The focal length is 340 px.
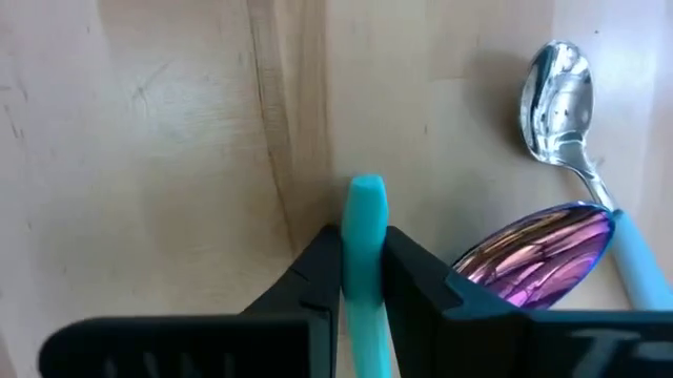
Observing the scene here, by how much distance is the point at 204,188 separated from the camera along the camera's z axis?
97 mm

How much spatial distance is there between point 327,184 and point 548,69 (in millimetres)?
73

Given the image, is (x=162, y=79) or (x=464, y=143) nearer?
(x=162, y=79)

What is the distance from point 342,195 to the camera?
106mm

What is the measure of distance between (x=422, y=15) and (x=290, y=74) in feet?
0.138

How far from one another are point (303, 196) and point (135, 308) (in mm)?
60

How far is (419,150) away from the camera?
0.355 feet

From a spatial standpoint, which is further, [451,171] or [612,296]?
[612,296]

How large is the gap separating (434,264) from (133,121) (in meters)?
0.084

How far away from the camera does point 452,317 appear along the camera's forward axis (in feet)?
0.191

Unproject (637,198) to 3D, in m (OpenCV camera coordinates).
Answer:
(0.118, 0.005, 0.132)

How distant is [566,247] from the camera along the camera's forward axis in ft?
0.300

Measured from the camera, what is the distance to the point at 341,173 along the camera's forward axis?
0.105m

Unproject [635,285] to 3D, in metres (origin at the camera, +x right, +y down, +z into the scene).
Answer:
(0.113, 0.037, 0.128)

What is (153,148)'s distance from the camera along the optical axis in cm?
9.2

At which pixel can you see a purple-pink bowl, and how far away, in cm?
[536, 242], 9.2 cm

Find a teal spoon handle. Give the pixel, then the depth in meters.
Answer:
[367,227], 0.089 meters

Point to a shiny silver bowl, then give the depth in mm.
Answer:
[556,72], 100 mm

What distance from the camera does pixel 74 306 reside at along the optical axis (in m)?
0.097

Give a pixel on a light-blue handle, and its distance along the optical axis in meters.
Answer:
(636, 257), 0.123 meters

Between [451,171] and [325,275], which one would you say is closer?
[325,275]
